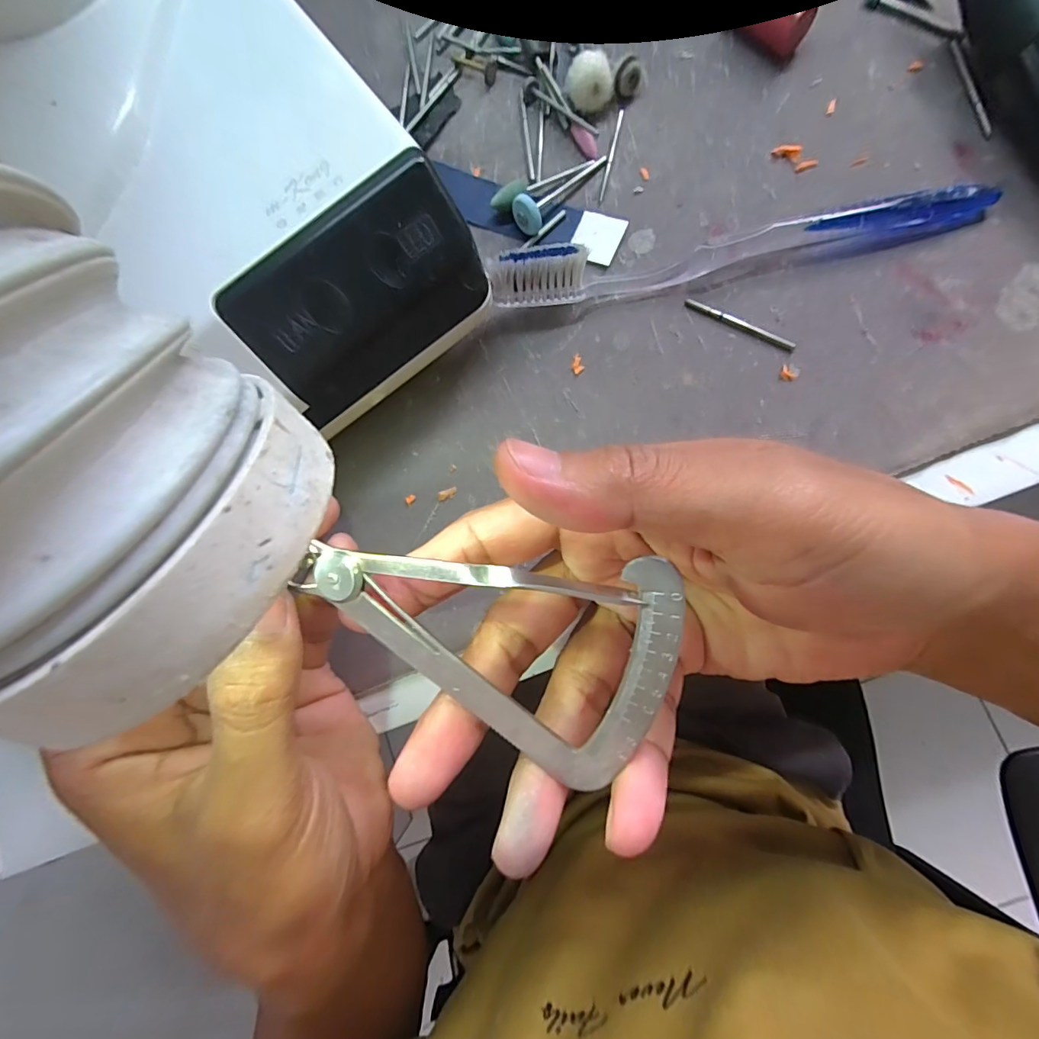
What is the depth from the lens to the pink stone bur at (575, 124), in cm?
20.2
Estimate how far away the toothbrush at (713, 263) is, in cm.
17.8
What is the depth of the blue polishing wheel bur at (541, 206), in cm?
19.6
